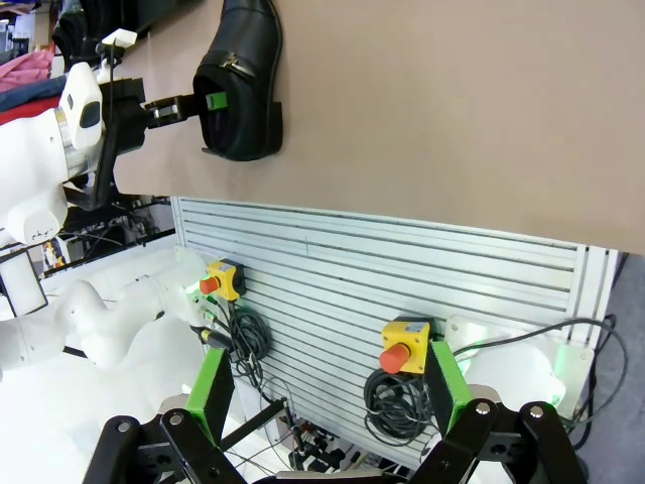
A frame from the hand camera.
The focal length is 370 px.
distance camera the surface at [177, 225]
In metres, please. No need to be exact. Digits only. 1.03
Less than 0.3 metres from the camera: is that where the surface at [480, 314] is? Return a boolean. false
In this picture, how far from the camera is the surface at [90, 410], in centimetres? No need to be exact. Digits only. 145
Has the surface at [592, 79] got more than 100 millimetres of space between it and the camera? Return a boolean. true
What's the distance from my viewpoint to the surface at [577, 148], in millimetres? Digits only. 265
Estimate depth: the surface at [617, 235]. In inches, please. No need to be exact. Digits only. 10
